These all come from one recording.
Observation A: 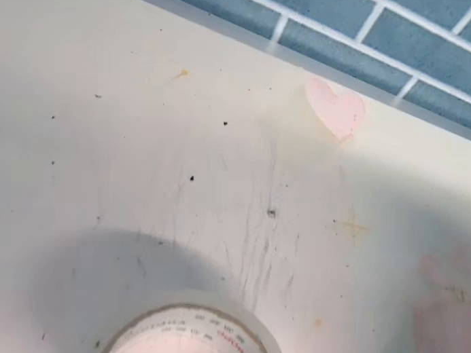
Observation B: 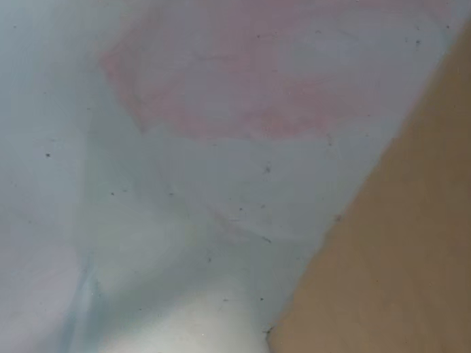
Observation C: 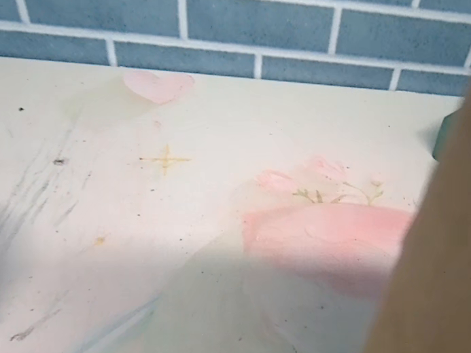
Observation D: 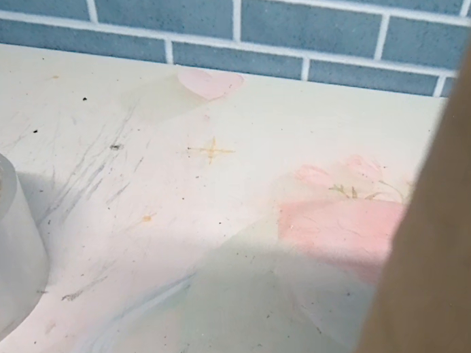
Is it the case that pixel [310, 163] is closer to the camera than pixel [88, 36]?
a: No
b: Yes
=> b
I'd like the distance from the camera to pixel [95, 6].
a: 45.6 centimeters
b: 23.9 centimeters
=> a
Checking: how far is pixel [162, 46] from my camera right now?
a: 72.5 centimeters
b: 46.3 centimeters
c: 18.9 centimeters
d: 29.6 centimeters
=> b
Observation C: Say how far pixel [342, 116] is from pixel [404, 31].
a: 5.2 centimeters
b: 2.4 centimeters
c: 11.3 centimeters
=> c
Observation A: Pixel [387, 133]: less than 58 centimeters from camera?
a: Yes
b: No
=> a
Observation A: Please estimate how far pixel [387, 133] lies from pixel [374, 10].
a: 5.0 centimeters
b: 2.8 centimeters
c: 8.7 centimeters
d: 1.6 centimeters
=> c
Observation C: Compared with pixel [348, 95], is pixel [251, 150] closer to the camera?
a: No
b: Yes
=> b
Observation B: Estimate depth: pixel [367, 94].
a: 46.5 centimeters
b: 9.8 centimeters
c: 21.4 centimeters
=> c
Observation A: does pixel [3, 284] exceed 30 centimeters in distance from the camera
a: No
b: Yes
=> a
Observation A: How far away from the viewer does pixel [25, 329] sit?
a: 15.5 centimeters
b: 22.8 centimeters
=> b
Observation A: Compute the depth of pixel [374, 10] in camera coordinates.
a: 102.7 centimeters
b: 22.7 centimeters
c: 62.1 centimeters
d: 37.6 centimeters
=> d
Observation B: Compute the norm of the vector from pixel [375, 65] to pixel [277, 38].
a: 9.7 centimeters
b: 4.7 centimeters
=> b
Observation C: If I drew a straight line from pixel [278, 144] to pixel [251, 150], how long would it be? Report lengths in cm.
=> 2.1 centimeters
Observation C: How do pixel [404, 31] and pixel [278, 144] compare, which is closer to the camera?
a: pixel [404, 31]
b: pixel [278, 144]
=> b
